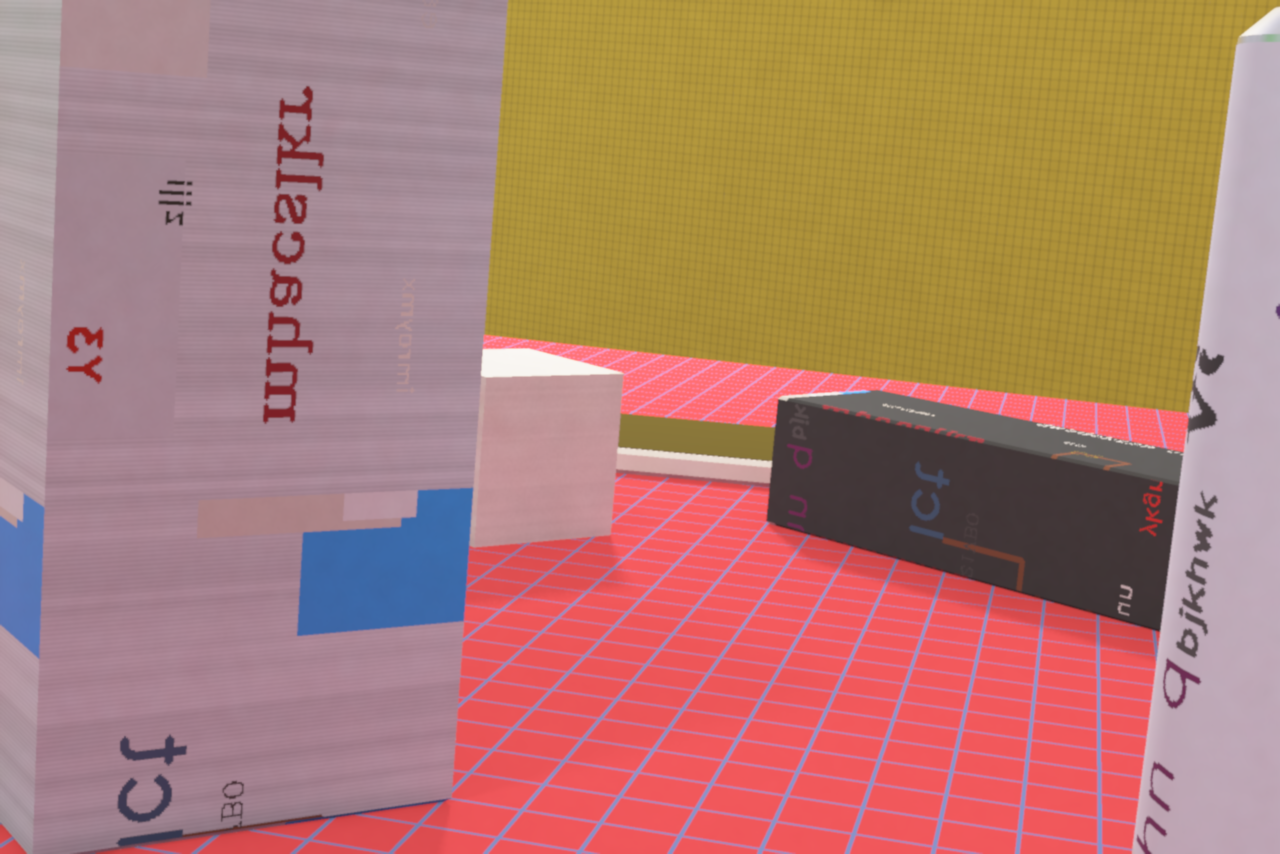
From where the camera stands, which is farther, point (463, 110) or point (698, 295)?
point (698, 295)

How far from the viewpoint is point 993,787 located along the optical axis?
35.1cm

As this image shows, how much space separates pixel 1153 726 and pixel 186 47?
16.4cm

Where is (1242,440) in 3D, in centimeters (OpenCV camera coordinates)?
(7.8, 0.2, 25.4)

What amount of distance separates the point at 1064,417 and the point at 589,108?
3.796 metres

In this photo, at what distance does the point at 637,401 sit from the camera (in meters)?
0.770

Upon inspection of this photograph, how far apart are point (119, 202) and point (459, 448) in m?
0.067

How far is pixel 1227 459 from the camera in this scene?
25.7cm

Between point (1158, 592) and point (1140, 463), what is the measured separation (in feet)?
0.115

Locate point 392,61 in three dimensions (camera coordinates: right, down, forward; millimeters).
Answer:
(-37, -54, 292)

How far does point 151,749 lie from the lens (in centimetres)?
29.0

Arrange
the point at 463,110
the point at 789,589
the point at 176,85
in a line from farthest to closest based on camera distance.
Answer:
the point at 789,589 > the point at 463,110 > the point at 176,85

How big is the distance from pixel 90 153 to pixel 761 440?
1.319 ft

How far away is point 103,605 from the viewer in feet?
0.925

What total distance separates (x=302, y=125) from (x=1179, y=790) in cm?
15.4

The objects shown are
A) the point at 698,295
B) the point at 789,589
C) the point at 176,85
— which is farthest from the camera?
the point at 698,295

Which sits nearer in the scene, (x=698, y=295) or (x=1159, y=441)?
(x=1159, y=441)

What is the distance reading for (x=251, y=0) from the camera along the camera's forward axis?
278 millimetres

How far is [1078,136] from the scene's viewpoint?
3842 mm

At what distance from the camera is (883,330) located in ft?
13.558

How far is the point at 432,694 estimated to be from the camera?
1.036ft

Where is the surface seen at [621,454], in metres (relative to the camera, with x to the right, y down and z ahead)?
(-0.006, 0.009, 0.616)
